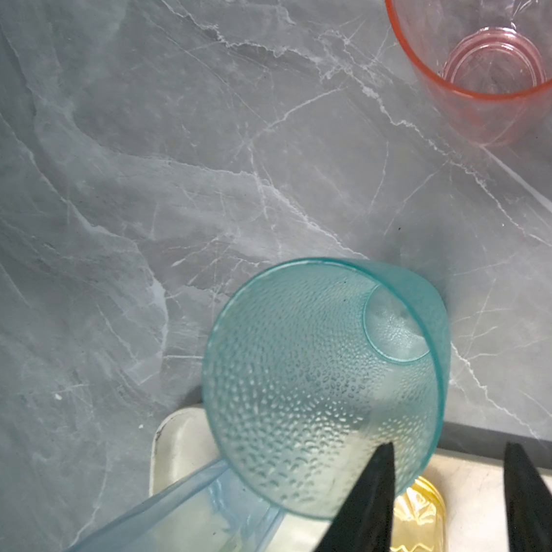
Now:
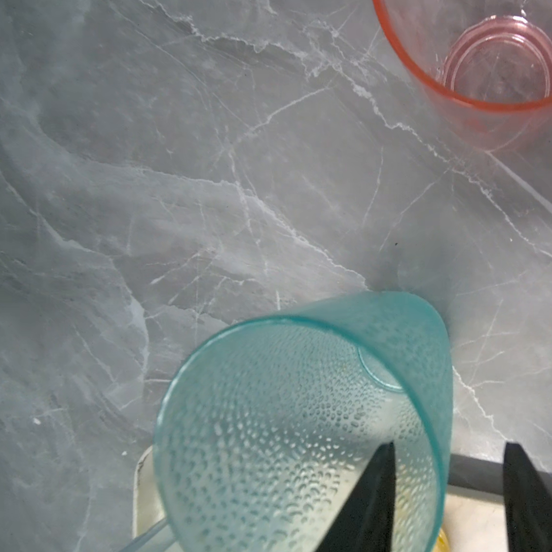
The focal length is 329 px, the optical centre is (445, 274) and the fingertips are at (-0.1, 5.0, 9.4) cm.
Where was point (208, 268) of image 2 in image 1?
[226, 252]
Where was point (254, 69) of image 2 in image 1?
[273, 72]
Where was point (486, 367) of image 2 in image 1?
[480, 341]
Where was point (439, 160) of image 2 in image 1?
[439, 154]
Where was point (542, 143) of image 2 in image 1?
[530, 138]
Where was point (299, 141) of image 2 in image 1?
[313, 136]
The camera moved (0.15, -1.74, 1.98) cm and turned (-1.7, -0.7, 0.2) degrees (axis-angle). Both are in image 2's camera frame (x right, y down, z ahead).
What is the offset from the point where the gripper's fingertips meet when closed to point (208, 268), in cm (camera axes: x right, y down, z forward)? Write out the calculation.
Same point in image 1: (226, 252)
Lens distortion: small
Without the rotation = (226, 252) rotated by (1.7, 0.7, -0.2) degrees = (231, 243)
Disparity in y = 243 - 268 = -25 px
Pixels from centre = 243 - 274 = -31 px
Depth = (focal length × move down - pixels from centre × move ahead) / disparity = (329 × (-1.74) - (-31) × 1.98) / (-25) = (-572.46 - (-61.38)) / (-25) = -511.08 / (-25) = 20.4 cm
Right of the camera ≈ -14.9 cm
Down from the camera ≈ -0.3 cm
From the fingertips = (right, down, depth) - fingertips = (-14.9, -0.3, 20.4) - (-0.1, 5.0, 9.4) = (-14.8, -5.3, 11.0) cm
Would the fingertips close on that exact spot? no
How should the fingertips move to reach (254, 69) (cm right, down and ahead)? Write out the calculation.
Same point in image 1: (273, 72)
Lens distortion: small
Without the rotation = (273, 72) rotated by (1.7, 0.7, -0.2) degrees = (274, 60)
Disparity in x = 274 - 254 = 20 px
Pixels from centre = 274 - 445 = -171 px
Depth = (focal length × move right - pixels from centre × move ahead) / disparity = (329 × 0.15 - (-171) × 1.98) / 20 = (49.35 - (-338.58)) / 20 = 387.93 / 20 = 19.4 cm
Right of the camera ≈ -11.4 cm
Down from the camera ≈ -11.4 cm
From the fingertips = (right, down, depth) - fingertips = (-11.4, -11.4, 19.4) - (-0.1, 5.0, 9.4) = (-11.3, -16.4, 10.0) cm
Would the fingertips close on that exact spot? no
